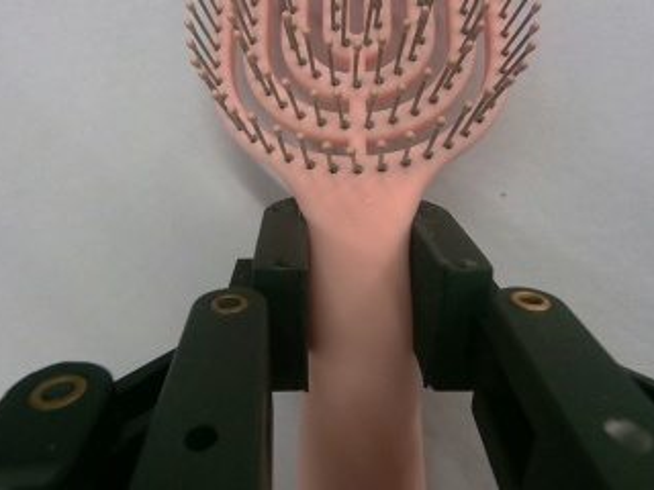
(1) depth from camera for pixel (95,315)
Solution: It's about 0.114m away.
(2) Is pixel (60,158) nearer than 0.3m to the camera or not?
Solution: Yep
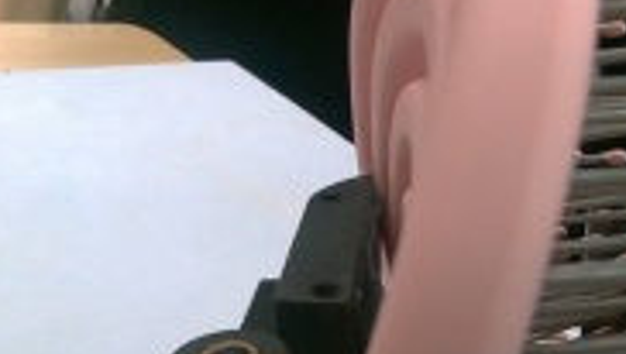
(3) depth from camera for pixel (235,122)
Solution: It's about 0.523m away.
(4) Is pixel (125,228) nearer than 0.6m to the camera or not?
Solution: Yep
